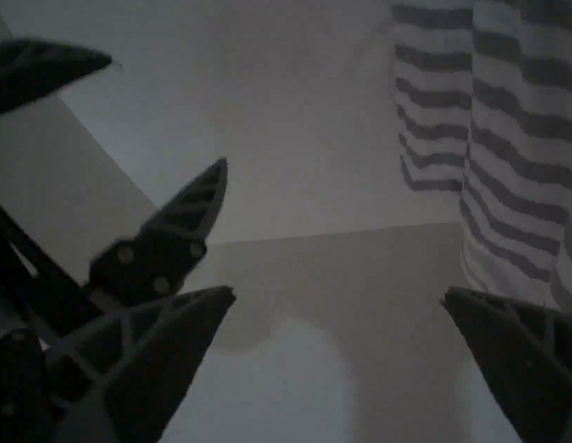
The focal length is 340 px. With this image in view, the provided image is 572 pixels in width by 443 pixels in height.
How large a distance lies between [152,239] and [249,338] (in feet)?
1.404

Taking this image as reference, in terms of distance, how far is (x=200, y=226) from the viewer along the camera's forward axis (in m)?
0.143

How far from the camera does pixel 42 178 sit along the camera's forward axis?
1.483 ft

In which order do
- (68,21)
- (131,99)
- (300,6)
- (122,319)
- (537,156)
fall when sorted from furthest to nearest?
(131,99), (68,21), (300,6), (537,156), (122,319)

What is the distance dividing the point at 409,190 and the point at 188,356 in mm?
433

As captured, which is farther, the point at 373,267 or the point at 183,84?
the point at 373,267

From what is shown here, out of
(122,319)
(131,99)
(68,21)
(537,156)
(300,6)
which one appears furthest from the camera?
(131,99)

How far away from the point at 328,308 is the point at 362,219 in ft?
0.493

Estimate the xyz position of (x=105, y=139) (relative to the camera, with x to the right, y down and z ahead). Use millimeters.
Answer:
(-278, -123, 523)

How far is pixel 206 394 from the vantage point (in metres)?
0.491

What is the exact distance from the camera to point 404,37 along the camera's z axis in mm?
225

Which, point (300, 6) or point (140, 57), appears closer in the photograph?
point (300, 6)

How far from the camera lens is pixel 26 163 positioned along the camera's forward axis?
0.432 metres

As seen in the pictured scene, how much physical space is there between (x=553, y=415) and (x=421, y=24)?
0.232 m

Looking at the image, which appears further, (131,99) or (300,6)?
(131,99)

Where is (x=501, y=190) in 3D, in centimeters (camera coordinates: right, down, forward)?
(14.2, -2.0, 20.4)

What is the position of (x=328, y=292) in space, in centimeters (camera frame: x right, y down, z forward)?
(6.2, 10.9, 51.5)

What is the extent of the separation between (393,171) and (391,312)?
0.194 metres

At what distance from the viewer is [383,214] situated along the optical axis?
520 mm

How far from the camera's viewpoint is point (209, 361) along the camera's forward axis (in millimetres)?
524

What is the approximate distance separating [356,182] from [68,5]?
1.389ft

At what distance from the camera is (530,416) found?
64 millimetres

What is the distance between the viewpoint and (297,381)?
1.468 ft
